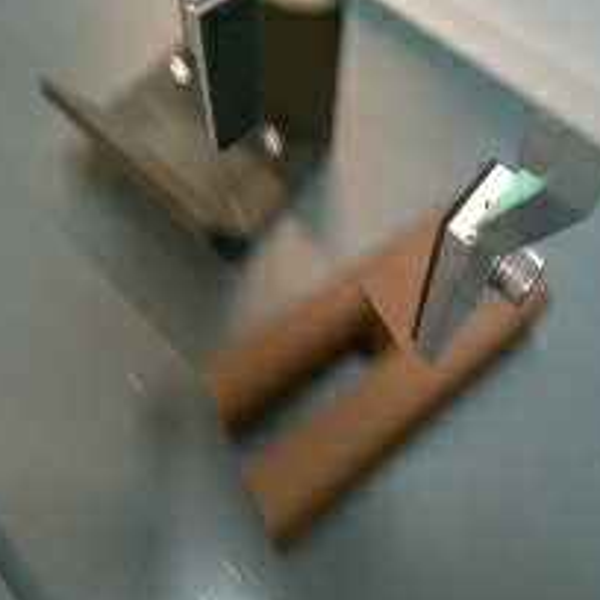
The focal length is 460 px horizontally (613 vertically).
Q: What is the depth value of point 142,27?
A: approx. 0.324 m
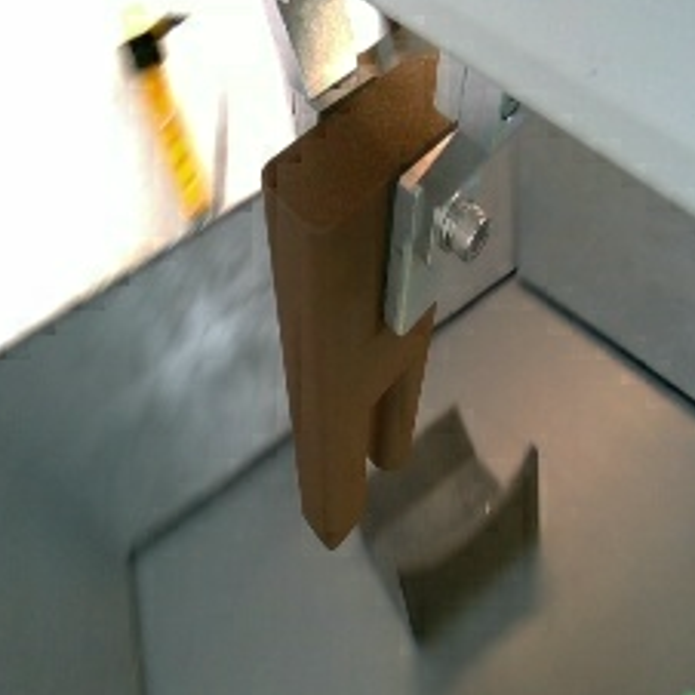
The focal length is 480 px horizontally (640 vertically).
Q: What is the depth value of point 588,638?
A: approx. 0.329 m
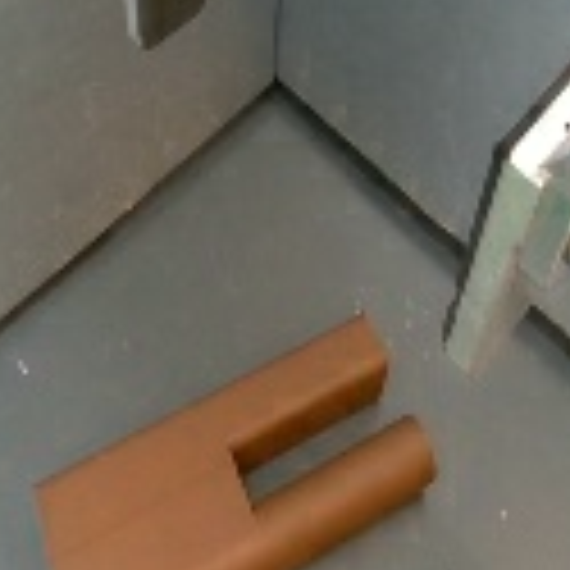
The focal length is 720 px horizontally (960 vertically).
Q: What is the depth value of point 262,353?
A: approx. 0.334 m
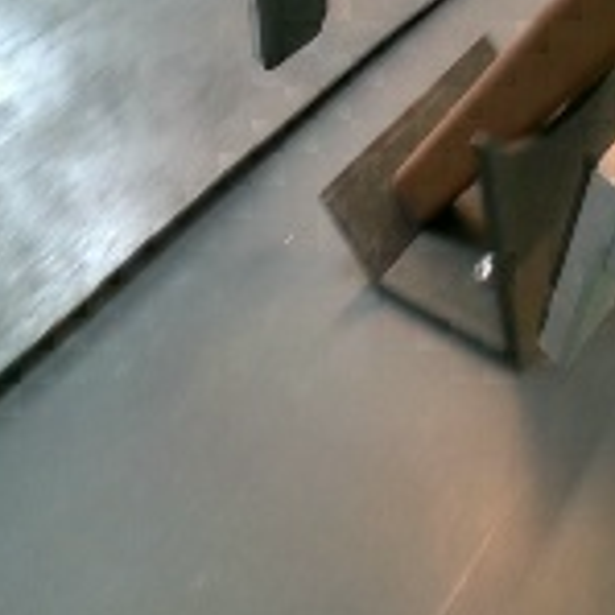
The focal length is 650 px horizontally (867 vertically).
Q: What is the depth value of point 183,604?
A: approx. 0.230 m
